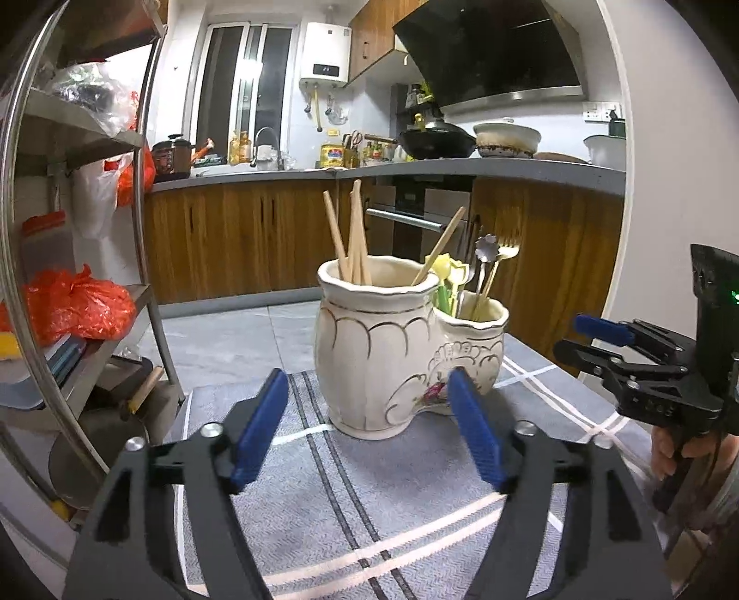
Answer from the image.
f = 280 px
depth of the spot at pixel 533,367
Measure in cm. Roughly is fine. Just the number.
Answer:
31
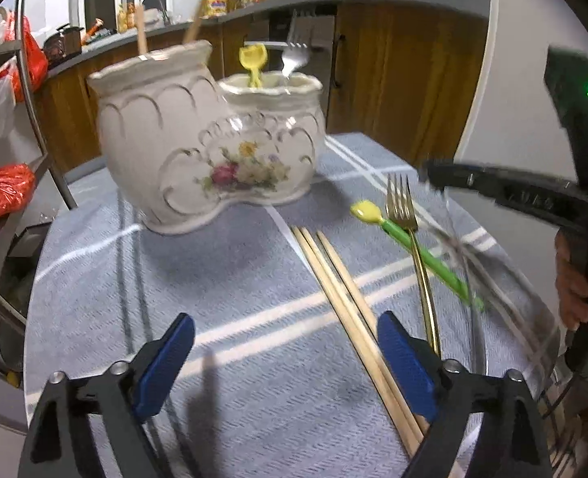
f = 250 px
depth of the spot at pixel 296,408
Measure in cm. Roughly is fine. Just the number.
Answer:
10
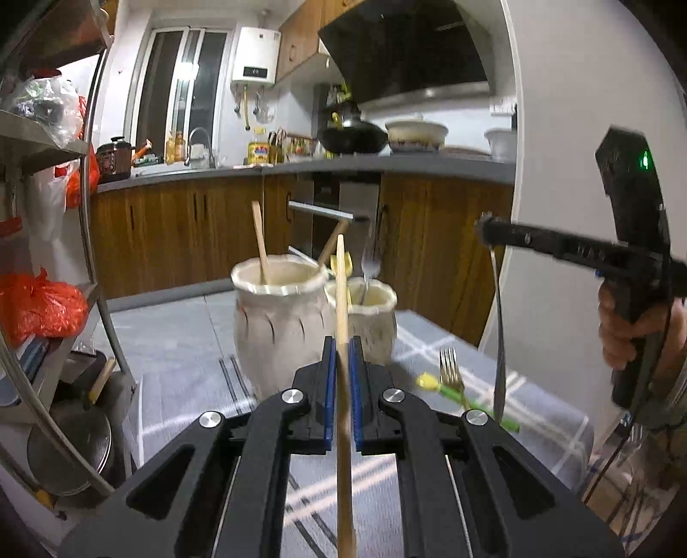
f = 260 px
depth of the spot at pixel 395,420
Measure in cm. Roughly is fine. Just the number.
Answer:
7
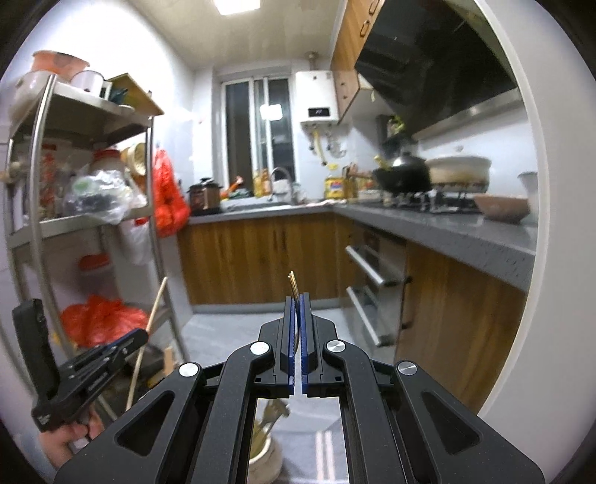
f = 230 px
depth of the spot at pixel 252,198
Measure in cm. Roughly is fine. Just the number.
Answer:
211
